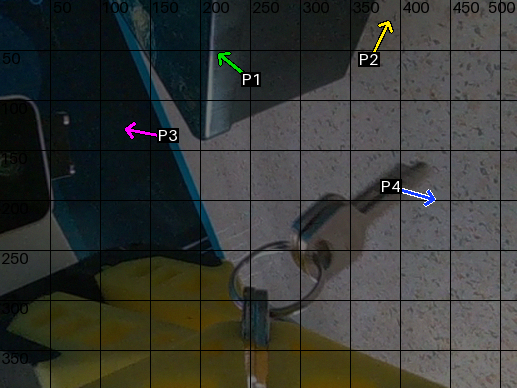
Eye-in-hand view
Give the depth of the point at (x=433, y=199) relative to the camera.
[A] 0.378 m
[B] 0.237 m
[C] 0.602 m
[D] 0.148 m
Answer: B
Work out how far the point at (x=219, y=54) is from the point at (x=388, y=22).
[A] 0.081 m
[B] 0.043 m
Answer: A
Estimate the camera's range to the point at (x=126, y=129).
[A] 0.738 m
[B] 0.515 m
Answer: A
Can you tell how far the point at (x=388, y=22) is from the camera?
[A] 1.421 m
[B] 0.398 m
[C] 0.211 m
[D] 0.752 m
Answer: C
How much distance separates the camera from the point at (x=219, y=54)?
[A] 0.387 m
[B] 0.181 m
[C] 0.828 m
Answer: B
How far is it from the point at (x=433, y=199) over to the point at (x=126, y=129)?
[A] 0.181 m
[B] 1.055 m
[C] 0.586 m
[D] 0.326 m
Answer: C
